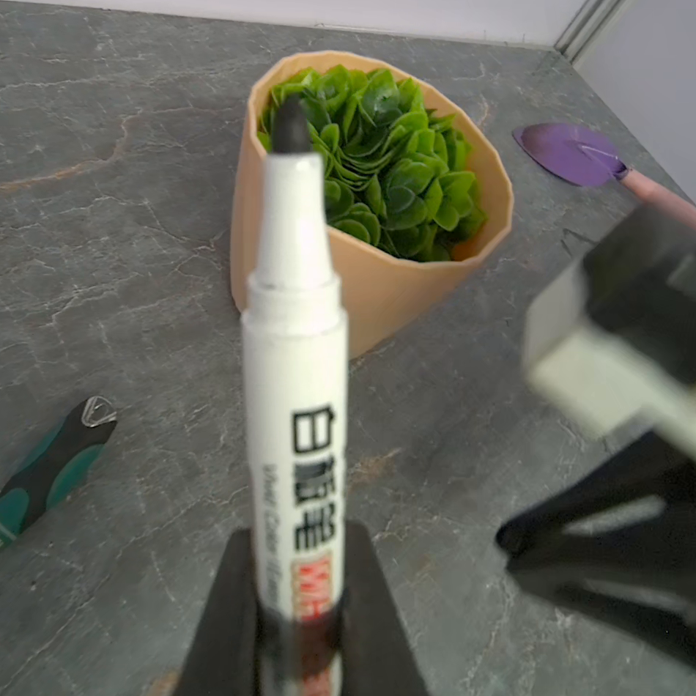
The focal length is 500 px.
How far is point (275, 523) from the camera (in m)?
0.06
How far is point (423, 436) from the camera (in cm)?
30.1
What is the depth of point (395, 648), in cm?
6.1
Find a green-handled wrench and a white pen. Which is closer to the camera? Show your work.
Green-handled wrench: pixel (1, 505), depth ≈ 20.7 cm
White pen: pixel (297, 370), depth ≈ 5.8 cm
Compare the depths: 5.8 < 20.7
Answer: white pen
